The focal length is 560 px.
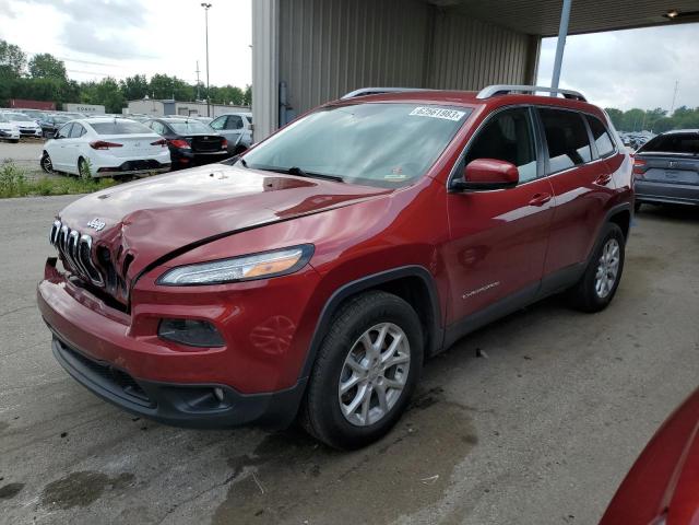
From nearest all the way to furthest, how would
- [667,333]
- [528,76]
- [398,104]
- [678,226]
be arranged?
[398,104] < [667,333] < [678,226] < [528,76]

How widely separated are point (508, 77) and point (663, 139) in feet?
28.6

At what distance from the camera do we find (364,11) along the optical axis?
39.2 feet

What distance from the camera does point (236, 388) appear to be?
7.34 feet

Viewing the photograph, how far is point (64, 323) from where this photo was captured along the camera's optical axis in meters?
2.56

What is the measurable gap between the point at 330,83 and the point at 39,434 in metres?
9.91

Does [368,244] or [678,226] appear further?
[678,226]

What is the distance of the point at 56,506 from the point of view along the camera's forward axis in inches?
93.3

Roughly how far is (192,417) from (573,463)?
1.83m

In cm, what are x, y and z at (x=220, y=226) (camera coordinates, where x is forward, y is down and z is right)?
(239, -15, -55)

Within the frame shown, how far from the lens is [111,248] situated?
2.44 meters

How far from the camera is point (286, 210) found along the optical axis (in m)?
2.56

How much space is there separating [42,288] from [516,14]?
607 inches

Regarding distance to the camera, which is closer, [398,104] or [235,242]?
[235,242]

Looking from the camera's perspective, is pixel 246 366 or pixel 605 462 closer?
pixel 246 366

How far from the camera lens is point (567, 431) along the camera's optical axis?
3004 millimetres

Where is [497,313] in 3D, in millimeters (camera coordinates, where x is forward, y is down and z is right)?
(3549, 323, 942)

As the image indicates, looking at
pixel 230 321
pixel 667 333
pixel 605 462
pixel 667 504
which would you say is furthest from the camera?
pixel 667 333

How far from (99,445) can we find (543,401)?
2.47m

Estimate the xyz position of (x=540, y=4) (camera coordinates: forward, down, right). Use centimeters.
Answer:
(1414, -652, 483)

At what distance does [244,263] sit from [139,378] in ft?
2.05

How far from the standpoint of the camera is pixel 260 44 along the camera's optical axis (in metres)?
9.85

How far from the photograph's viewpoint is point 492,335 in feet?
14.1
